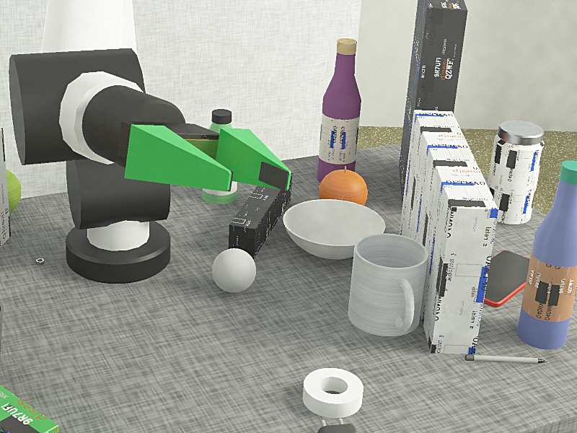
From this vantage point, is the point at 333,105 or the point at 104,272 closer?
the point at 104,272

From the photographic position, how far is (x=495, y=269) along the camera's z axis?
54.82 inches

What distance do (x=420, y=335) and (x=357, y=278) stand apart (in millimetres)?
106

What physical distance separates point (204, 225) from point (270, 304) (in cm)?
23.2

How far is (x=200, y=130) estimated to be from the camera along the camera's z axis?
881mm

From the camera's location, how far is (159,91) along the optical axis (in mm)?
1878

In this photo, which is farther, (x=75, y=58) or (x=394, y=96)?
(x=394, y=96)

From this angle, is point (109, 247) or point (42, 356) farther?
point (109, 247)

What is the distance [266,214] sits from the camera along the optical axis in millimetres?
1425

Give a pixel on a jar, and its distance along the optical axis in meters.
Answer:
[515,170], 1.487 meters

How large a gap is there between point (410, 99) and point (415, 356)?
50.3 centimetres

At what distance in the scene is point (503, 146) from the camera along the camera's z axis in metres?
1.482

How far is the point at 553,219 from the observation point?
1.179 meters

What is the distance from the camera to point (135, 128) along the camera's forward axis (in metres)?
0.806

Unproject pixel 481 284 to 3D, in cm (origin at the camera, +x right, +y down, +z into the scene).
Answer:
(22.2, 7.9, 117.4)

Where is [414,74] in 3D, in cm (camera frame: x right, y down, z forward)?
(19.0, -21.4, 153.8)

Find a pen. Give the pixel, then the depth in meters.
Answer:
[503, 359], 1.203 meters

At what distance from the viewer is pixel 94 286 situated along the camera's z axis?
4.296 ft

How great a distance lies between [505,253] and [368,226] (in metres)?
0.195
